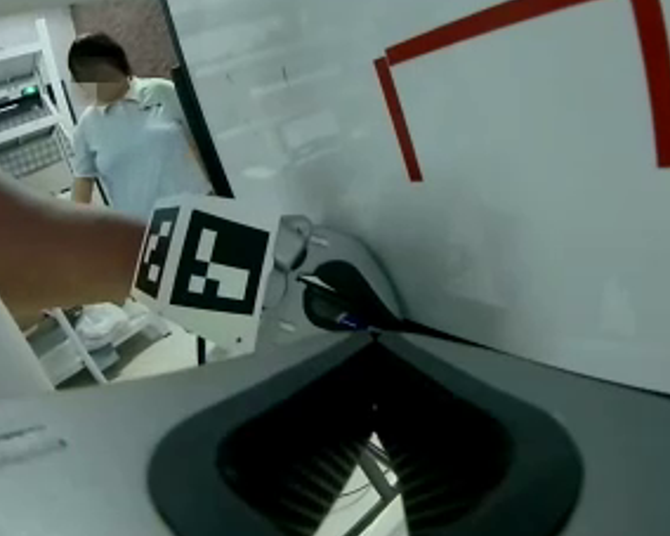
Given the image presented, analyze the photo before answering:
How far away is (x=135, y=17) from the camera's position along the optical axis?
3.051 metres

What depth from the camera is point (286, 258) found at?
0.757ft

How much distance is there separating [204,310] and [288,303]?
7.5cm

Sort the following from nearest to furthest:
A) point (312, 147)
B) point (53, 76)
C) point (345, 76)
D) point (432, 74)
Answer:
point (432, 74)
point (345, 76)
point (312, 147)
point (53, 76)

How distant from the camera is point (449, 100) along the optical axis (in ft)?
0.533

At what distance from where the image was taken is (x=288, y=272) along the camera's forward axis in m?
0.258

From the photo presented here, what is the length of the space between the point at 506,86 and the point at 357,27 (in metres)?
0.101

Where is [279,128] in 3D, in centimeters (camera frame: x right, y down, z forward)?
(-5.4, -12.5, 31.1)

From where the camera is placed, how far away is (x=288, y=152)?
1.047ft

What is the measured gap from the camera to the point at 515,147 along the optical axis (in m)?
0.151

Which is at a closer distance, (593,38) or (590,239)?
(593,38)

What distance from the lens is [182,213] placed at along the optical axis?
18.5cm

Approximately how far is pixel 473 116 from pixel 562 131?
0.046m

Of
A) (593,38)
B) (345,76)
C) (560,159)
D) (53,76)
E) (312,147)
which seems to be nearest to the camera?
(593,38)

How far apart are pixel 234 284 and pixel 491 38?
0.187 metres

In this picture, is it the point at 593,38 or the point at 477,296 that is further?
the point at 477,296

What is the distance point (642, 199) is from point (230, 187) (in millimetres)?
482

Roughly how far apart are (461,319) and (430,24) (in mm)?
205

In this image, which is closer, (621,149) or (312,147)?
(621,149)

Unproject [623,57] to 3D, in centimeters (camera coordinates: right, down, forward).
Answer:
(10.8, -7.1, 9.1)

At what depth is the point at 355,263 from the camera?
28.5 centimetres

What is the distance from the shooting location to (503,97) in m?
0.139

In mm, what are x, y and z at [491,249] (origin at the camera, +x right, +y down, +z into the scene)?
(92, -8, 201)
